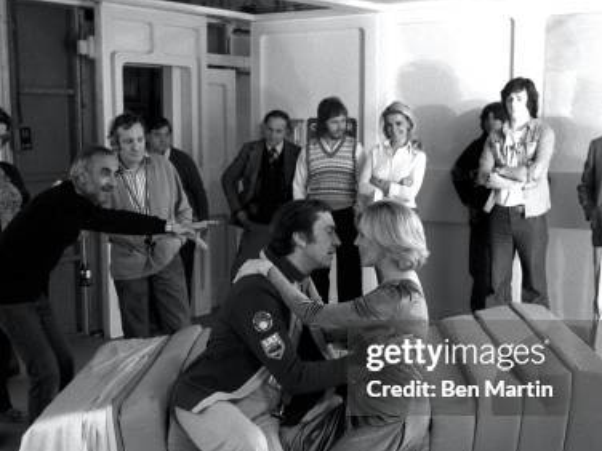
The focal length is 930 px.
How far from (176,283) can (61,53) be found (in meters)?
2.19

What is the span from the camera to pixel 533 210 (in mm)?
5975

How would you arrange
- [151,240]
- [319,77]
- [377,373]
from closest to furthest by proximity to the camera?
[377,373], [151,240], [319,77]

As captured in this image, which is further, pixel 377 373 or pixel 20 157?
pixel 20 157

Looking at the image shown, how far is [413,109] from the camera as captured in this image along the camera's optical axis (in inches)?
270

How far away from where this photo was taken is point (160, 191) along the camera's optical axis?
5.19 metres

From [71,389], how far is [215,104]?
444 cm

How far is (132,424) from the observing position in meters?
3.22

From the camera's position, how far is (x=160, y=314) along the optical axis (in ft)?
16.5

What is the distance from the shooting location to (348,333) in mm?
3491

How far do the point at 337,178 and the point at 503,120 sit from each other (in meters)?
1.12

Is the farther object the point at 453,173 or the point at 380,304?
the point at 453,173

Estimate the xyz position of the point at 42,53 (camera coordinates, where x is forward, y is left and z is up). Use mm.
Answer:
(6168, 1724, 1147)

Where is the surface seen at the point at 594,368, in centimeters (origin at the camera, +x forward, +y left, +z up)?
(321, -100, -49)

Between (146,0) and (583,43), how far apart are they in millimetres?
2942

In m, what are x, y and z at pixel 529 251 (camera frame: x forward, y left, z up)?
(6.01, -1.46, -0.17)

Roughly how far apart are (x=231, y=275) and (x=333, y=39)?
1.96 metres

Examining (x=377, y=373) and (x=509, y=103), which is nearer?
(x=377, y=373)

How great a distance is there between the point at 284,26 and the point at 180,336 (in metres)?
3.72

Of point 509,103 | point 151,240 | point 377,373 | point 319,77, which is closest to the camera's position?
point 377,373

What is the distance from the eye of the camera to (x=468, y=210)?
6647 mm

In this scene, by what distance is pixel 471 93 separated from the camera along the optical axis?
21.9 feet

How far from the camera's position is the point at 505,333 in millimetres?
3808
